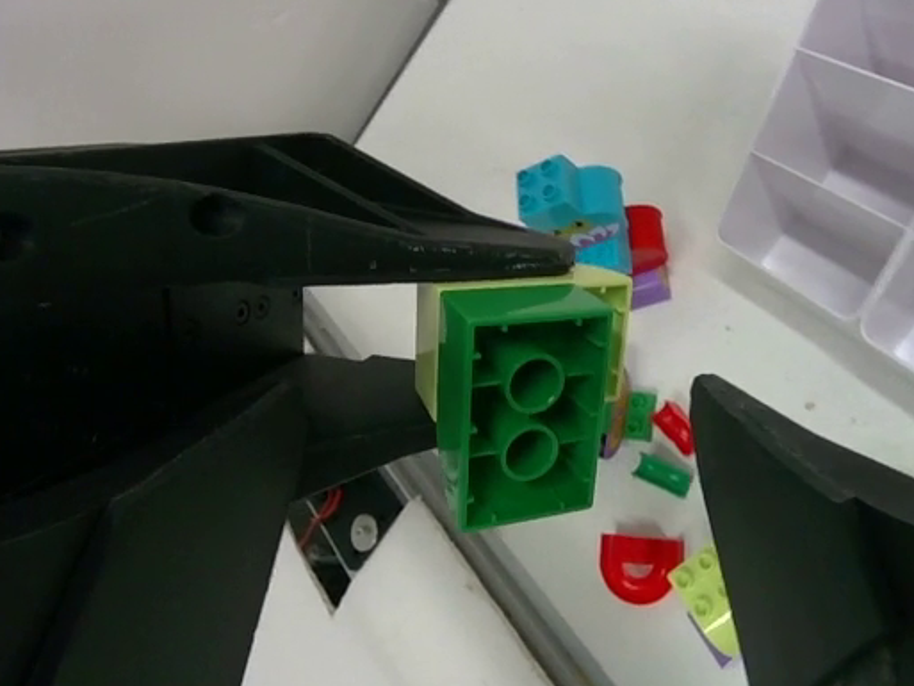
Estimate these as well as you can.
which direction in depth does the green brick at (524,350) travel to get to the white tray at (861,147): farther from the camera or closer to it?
farther

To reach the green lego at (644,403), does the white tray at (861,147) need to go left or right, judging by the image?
left

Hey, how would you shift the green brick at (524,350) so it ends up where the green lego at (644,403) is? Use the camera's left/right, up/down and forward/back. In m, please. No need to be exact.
right: 0.08 metres / down: 0.06 metres / forward: 0.31 metres

